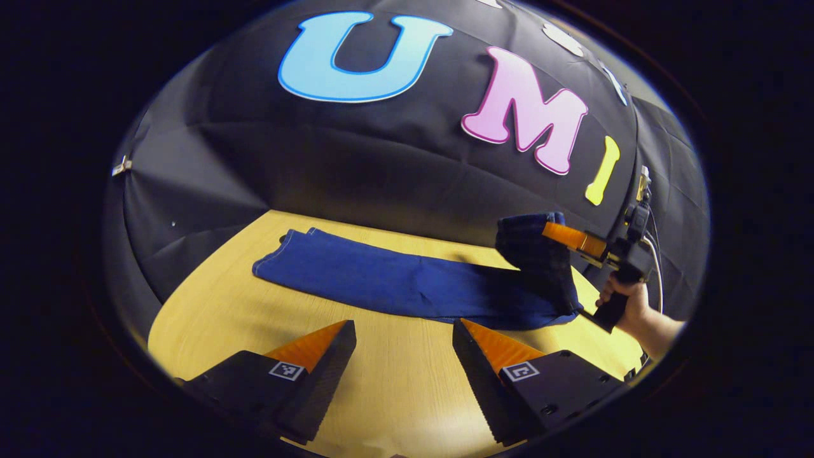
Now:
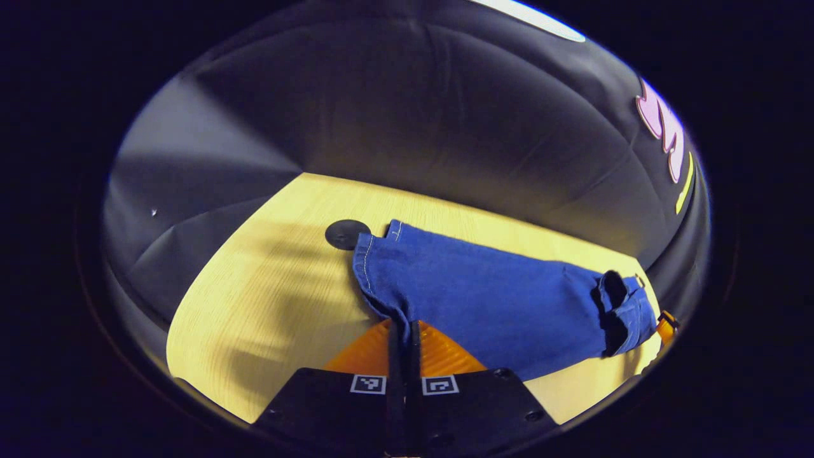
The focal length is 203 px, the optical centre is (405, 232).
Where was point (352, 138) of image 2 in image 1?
[290, 187]
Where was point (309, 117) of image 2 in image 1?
[270, 177]
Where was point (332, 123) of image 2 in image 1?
[281, 180]
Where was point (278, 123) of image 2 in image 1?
[256, 178]
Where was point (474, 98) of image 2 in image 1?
[337, 163]
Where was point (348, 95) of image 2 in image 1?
[286, 167]
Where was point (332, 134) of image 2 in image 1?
[282, 186]
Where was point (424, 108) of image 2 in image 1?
[318, 171]
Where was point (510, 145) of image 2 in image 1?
[363, 182]
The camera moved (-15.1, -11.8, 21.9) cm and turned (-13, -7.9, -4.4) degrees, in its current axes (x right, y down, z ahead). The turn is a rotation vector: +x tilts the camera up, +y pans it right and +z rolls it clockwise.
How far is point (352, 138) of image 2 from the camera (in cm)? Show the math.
Match in image 1: (290, 187)
Lens distortion: too large to triangulate
Estimated depth: about 22.4 cm
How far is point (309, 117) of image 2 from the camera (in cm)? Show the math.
Match in image 1: (270, 177)
Lens distortion: too large to triangulate
Estimated depth: about 19.3 cm
